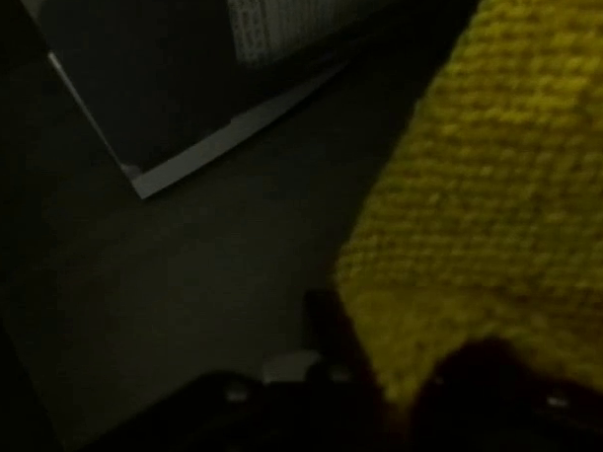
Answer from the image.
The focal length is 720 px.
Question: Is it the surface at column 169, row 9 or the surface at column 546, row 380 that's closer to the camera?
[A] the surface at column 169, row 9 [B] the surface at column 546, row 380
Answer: [B] the surface at column 546, row 380

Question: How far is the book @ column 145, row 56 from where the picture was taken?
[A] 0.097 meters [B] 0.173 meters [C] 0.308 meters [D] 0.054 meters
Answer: [C] 0.308 meters

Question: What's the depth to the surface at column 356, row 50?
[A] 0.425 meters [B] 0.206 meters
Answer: [A] 0.425 meters

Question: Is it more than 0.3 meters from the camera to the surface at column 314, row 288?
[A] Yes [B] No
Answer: [A] Yes

